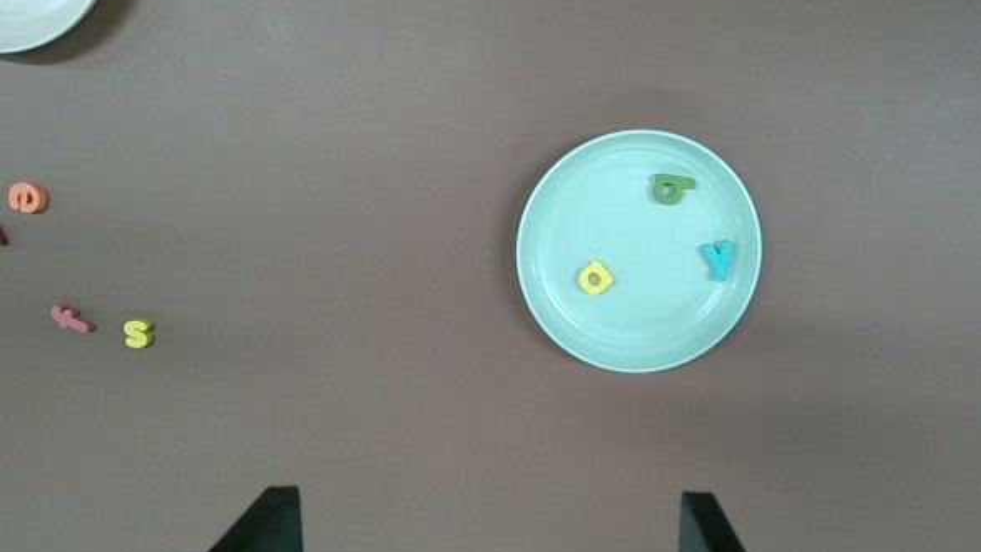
### The green plate @ 644,327: how far in front of the fingers, along the direction the hand points in mm? No need to be exact. Just the number.
387

### Give the horizontal offset in the image from the fingertips to the green plate @ 644,327. Give it in mm. No need to be exact. Just the number. Count left as positive.
-104

